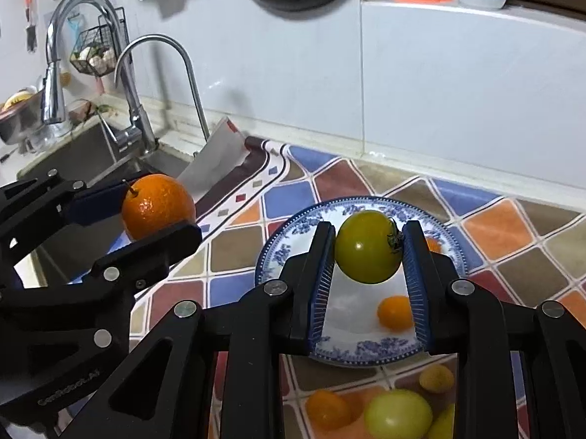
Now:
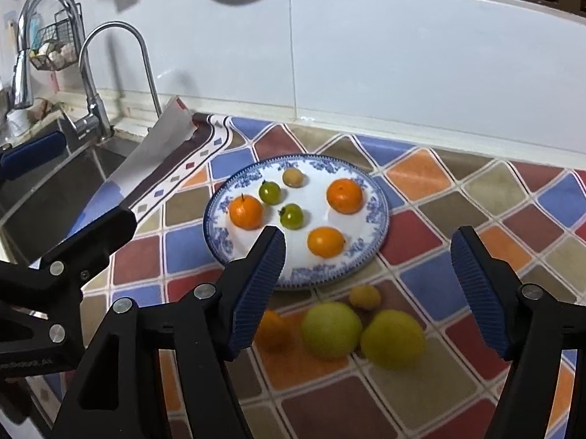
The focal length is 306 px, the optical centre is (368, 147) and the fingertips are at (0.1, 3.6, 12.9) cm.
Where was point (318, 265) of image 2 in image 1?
[387, 338]
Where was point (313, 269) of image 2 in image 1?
[381, 344]
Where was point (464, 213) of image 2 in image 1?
[544, 275]
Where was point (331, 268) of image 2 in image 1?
[402, 344]
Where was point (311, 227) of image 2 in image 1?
[380, 289]
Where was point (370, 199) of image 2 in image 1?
[448, 259]
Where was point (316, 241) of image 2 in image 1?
[387, 311]
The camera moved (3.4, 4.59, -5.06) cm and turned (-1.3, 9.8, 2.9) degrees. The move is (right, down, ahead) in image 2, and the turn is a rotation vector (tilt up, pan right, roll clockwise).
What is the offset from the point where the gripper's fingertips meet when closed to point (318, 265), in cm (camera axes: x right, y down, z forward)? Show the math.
In image 1: (387, 338)
Lens distortion: too large to triangulate
Depth: about 28.4 cm
Right of the camera: about -4.9 cm
Down from the camera: about 11.7 cm
Offset = (right, down, depth) - fingertips = (-4.9, 11.7, 28.4) - (0.1, 3.6, 12.9) = (-5.0, 8.1, 15.5) cm
If I closed now, would that point be between the fingertips? no
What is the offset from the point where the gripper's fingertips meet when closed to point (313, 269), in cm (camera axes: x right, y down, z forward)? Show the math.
In image 1: (381, 344)
Lens distortion: too large to triangulate
Depth: about 27.9 cm
Right of the camera: about -5.4 cm
Down from the camera: about 12.0 cm
Offset = (right, down, depth) - fingertips = (-5.4, 12.0, 27.9) - (0.1, 3.6, 12.9) = (-5.5, 8.4, 15.0) cm
If I closed now, would that point be between the fingertips? no
